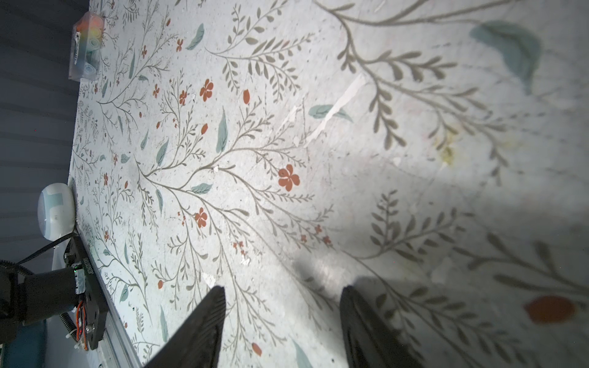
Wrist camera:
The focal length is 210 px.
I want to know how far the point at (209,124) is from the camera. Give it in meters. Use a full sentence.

The z-distance from the camera to the point at (209,124) is 0.16 m.

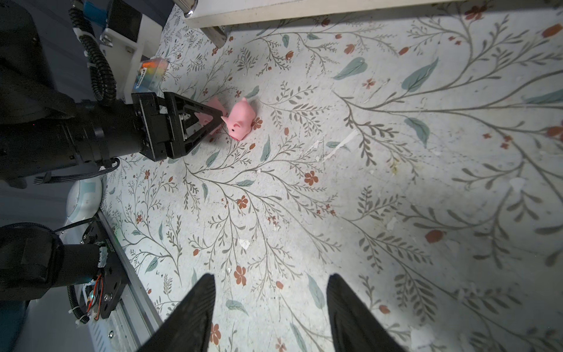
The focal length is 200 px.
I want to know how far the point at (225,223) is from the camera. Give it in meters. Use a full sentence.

The z-distance from the camera to the point at (225,223) is 0.24 m.

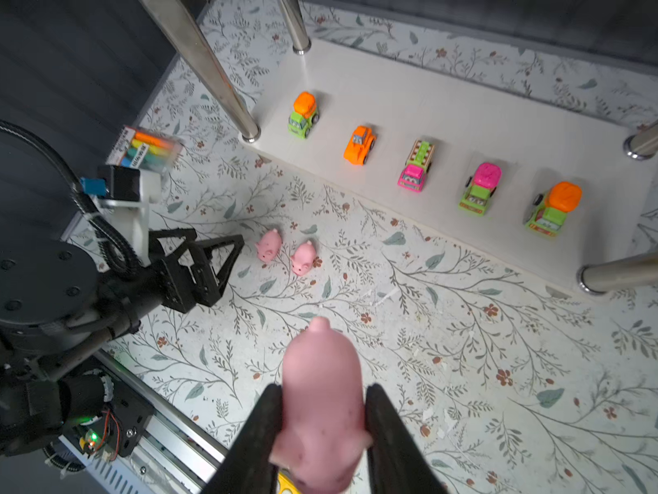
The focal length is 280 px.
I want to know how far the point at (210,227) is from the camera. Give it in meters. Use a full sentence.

The z-distance from the camera to the point at (210,227) is 0.47 m.

